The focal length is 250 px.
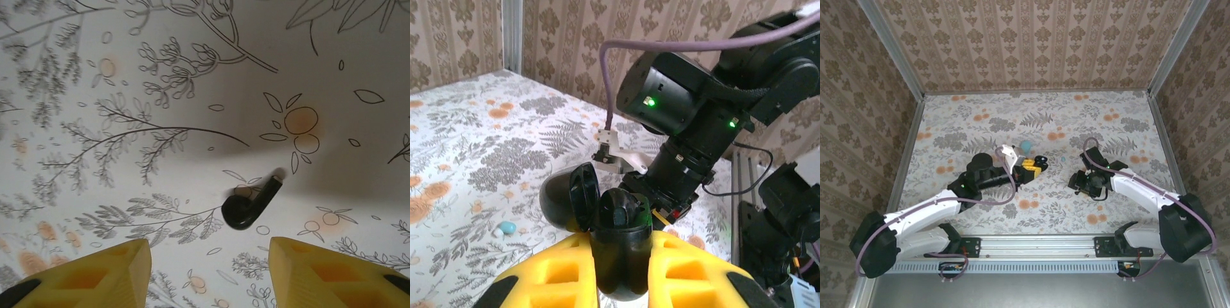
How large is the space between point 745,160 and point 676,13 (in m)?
0.405

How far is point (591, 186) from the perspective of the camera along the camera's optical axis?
0.297 feet

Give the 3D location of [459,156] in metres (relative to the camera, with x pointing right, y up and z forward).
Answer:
(-0.271, -0.003, 0.424)

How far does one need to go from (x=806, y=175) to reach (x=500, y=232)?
0.413m

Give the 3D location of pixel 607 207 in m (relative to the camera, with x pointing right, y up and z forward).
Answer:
(-0.003, -0.016, 0.078)

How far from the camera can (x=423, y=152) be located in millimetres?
410

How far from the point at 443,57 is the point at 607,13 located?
0.420 metres

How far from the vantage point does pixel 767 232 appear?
38.1cm

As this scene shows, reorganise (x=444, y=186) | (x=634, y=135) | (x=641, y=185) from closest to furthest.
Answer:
(x=641, y=185) < (x=444, y=186) < (x=634, y=135)

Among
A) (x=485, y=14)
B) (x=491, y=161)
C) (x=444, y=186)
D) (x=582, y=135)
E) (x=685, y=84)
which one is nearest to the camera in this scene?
(x=685, y=84)

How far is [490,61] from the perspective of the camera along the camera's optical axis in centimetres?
73.9

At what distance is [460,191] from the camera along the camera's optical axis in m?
0.367

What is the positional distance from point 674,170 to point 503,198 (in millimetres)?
267

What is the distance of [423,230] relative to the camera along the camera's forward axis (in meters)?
0.309

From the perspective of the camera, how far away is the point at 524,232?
341mm

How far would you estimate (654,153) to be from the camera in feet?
1.890

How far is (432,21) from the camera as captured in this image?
550 mm

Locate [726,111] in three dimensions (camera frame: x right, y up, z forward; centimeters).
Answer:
(10.1, 3.9, 23.1)

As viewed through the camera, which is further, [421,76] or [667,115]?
[421,76]

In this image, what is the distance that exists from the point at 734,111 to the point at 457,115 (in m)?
0.526

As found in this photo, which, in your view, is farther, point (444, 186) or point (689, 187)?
point (444, 186)

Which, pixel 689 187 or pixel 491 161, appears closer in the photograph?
pixel 689 187

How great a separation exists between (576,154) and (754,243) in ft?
1.159
